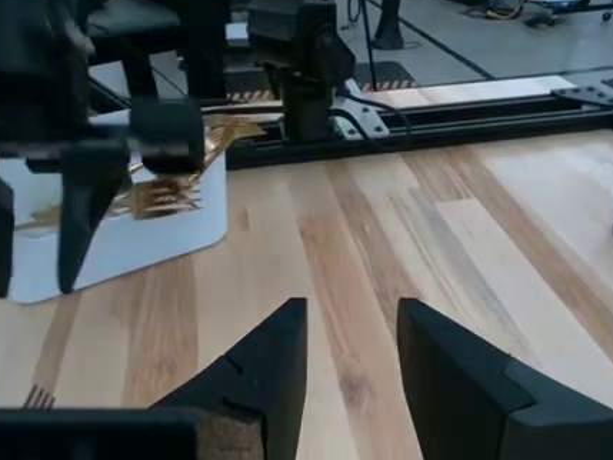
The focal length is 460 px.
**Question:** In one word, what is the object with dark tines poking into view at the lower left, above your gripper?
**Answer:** Fork

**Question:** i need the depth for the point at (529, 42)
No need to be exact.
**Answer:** 3572 mm

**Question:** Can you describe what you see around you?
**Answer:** My black gripper fingers are over a wooden tabletop with light and brown strips. On the left, another dark robot arm is in front of a white container with gold-coloured utensils in it. Behind the table edge there are black rails, cables and a grey floor.

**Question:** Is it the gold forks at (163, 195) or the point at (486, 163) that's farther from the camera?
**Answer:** The point at (486, 163)

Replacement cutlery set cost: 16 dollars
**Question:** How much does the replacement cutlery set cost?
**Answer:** 16 dollars

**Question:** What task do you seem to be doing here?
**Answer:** I seem to be sorting or moving cutlery between the table and a container.

